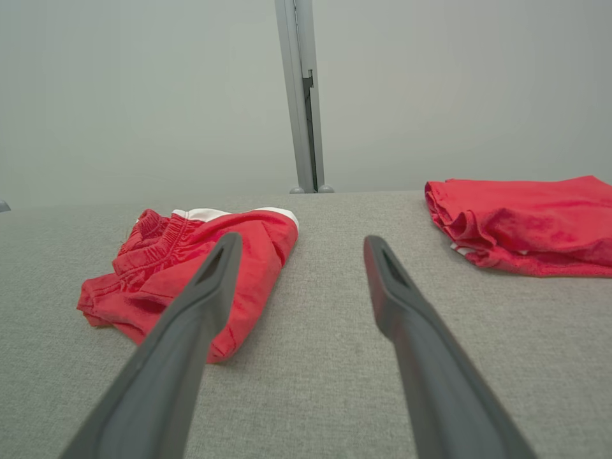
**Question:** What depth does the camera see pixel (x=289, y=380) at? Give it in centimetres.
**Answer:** 20.5 centimetres

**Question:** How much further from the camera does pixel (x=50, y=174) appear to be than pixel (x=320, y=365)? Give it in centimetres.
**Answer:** 64.3 centimetres

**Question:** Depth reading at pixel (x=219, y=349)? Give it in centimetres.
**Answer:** 18.9 centimetres

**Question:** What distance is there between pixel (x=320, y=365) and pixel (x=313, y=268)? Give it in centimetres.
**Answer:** 10.0 centimetres

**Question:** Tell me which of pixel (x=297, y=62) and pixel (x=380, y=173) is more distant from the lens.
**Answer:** Pixel (x=380, y=173)

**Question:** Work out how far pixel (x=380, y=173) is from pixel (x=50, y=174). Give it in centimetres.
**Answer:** 90.1 centimetres

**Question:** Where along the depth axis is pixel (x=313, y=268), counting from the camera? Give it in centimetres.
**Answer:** 29.4 centimetres

